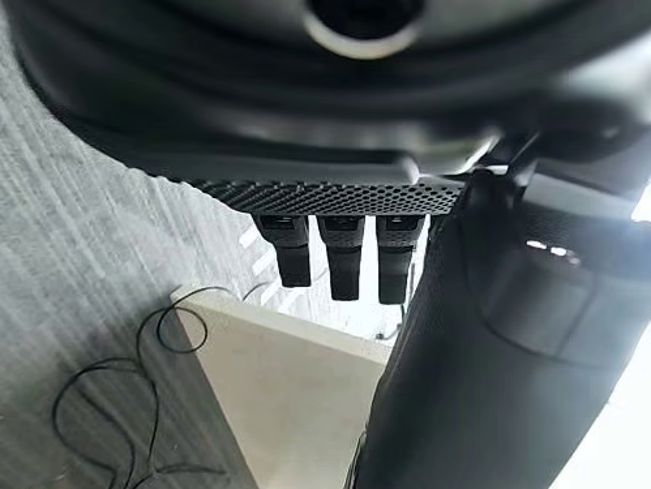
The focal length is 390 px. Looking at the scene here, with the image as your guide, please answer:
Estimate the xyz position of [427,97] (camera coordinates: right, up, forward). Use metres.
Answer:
(0.013, 0.019, 0.051)

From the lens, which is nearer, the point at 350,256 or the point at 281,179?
the point at 281,179

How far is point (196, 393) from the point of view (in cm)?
110.1

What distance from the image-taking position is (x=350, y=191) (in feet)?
0.327

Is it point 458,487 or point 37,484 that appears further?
point 37,484

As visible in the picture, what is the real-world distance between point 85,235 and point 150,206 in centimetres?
13.7

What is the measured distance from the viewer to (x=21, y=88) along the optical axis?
0.647m

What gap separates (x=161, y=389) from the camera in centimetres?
98.8

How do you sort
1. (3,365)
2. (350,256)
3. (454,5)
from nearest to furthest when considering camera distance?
(454,5)
(350,256)
(3,365)

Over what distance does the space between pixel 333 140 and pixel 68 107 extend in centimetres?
3.7

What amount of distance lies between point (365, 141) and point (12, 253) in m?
0.783

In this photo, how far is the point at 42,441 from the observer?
0.760 m

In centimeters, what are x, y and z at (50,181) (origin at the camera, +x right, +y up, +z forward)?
(-43.0, 9.5, 70.4)

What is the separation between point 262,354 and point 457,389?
0.901 meters

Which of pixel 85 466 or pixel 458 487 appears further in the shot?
pixel 85 466

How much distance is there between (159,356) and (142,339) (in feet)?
0.245

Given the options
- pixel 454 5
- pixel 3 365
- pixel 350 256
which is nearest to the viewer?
pixel 454 5

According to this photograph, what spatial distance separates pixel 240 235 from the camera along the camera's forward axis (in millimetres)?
1131

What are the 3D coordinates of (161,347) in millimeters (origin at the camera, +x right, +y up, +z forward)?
(-380, -244, 964)

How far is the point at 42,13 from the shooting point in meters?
0.056

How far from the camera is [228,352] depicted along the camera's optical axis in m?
0.983

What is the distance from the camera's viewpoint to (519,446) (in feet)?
0.186

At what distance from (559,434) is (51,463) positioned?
99.2 centimetres
